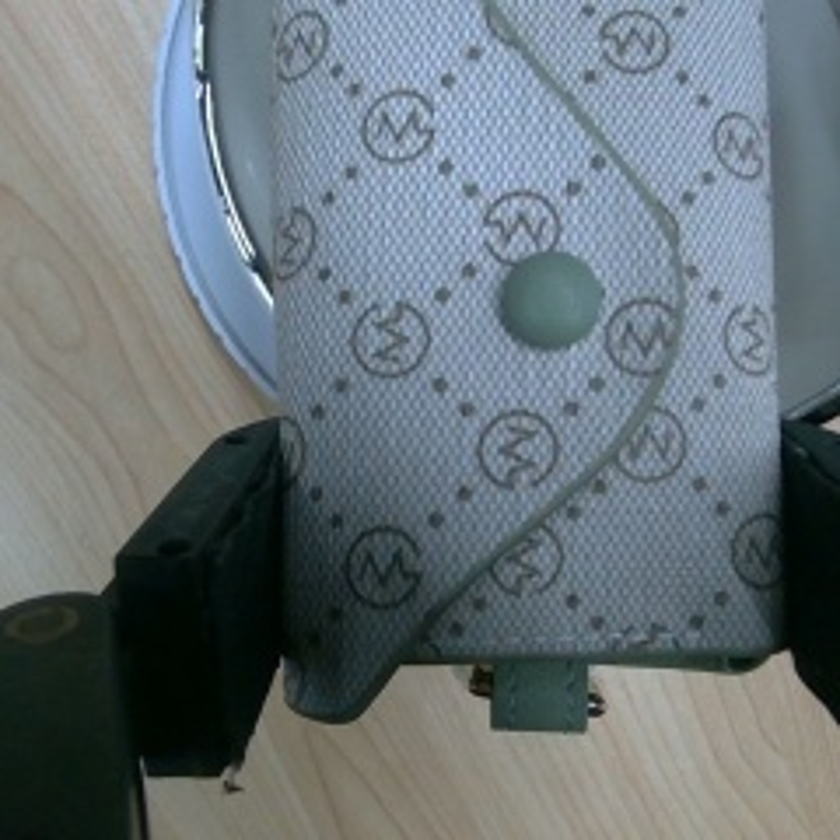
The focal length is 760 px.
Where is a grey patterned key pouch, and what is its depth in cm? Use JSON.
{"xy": [530, 334], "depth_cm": 7.3}
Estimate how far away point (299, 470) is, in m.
0.075
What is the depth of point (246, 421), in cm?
19.9
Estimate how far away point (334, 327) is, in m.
0.075
